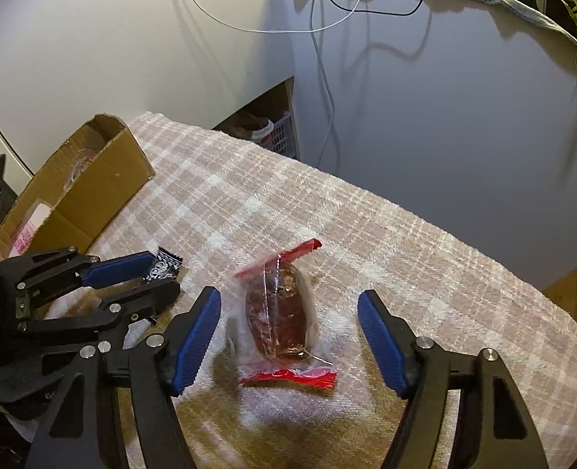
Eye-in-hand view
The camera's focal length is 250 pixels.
Prompt: Find a dark snack and give the pixel.
Response: 281,316

Prompt: Is the camera more than 24cm away from the surface at 449,207? (Y/N)
Response: Y.

